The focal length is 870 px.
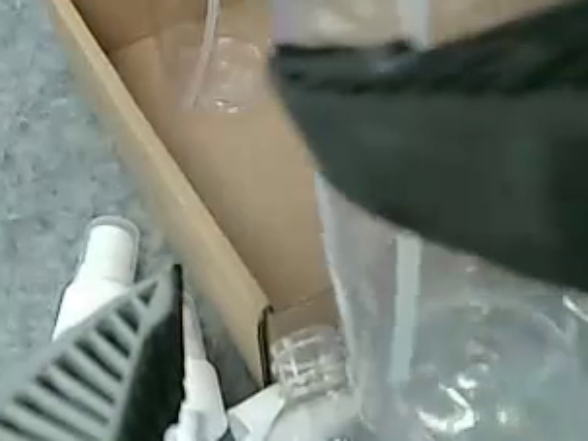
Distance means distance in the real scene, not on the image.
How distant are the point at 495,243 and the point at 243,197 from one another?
236 millimetres

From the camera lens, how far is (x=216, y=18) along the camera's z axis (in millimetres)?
285

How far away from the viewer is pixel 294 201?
0.290 meters

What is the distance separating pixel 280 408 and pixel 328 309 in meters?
0.027

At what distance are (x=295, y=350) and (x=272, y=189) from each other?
81mm

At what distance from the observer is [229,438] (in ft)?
0.815

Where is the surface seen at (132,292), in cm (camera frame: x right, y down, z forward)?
(-2.2, 1.0, 11.9)

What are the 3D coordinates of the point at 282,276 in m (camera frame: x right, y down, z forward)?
(-0.004, 0.017, 0.275)

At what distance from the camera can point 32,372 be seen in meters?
0.100

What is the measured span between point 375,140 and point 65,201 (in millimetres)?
242

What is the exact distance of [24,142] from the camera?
1.003 ft

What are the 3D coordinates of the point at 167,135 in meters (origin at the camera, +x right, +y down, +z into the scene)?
(-0.045, -0.030, 0.307)

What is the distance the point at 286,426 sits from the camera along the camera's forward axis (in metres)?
0.221

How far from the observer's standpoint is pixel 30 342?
264 millimetres

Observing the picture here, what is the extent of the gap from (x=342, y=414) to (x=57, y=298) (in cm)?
10.2

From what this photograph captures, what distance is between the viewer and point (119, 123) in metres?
0.265

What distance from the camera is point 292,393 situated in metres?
0.223
